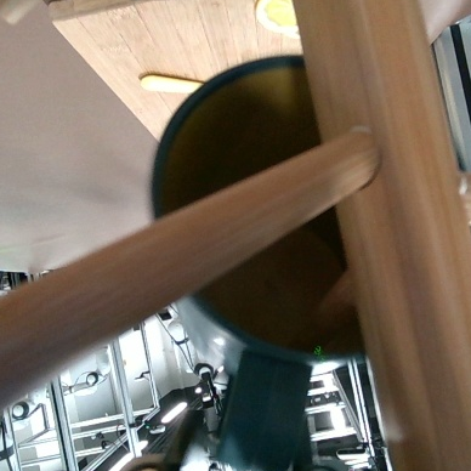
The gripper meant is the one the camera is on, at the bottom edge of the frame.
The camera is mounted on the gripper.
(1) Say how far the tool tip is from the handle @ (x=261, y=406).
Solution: 6.7 cm, roughly.
